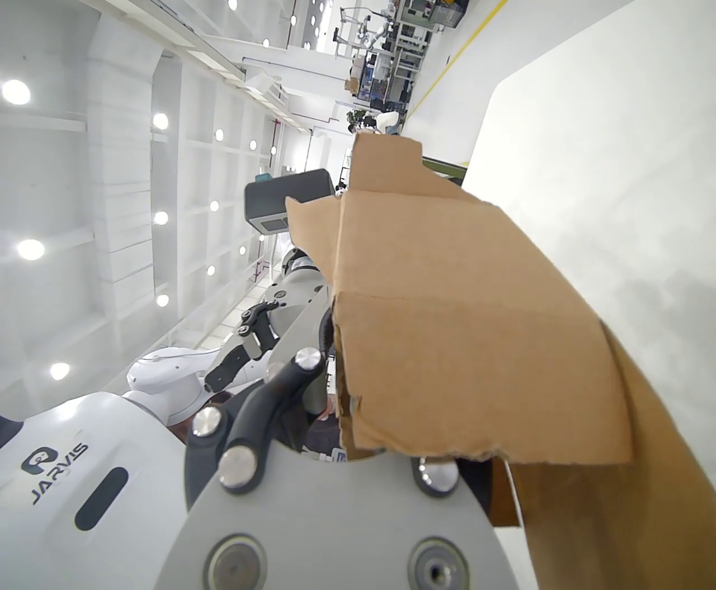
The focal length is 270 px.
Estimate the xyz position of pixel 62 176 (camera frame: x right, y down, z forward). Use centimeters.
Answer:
(-356.4, -132.7, 309.9)

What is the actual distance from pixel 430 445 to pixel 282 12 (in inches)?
328.81

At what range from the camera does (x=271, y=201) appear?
0.632 ft

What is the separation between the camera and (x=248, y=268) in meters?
6.93

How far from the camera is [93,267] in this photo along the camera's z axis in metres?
3.72

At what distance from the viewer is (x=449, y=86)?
9.033 ft

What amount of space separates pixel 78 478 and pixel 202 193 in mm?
6023

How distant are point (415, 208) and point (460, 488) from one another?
0.10 metres

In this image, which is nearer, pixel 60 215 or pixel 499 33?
pixel 499 33

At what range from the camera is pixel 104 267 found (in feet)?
12.36

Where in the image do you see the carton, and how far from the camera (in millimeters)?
[447,347], 76 millimeters

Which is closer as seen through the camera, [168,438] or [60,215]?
[168,438]

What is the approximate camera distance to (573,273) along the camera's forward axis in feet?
0.86

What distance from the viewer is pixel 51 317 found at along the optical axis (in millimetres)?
3265

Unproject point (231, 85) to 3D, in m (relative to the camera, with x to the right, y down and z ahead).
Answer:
(-2.458, -4.212, 5.503)

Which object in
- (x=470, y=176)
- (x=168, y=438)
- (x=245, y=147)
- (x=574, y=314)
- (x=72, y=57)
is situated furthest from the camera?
(x=245, y=147)

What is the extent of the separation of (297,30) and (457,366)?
8165mm

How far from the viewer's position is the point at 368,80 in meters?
5.18
